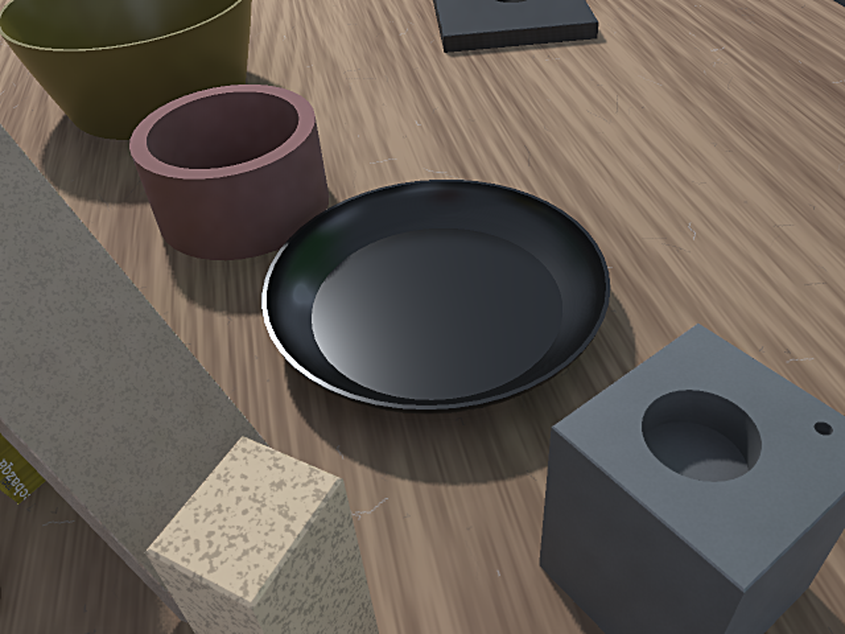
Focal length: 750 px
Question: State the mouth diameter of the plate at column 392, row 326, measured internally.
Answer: 5.7 inches.

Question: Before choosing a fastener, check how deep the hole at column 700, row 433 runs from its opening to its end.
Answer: 0.5 inches.

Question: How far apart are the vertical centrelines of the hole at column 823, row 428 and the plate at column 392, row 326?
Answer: 6.5 inches.

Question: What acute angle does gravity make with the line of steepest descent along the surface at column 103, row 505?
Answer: 38 deg.

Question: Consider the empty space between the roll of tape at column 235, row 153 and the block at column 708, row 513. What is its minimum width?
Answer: 8.1 inches.

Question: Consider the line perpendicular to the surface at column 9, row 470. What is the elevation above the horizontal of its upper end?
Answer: 0 deg.

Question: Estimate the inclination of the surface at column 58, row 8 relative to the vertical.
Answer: 15 deg.

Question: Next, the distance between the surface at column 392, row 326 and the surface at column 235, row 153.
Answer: 6.6 inches.

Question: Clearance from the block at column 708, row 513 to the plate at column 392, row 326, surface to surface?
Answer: 1.8 inches.

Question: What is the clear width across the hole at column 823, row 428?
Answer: 0.2 inches.

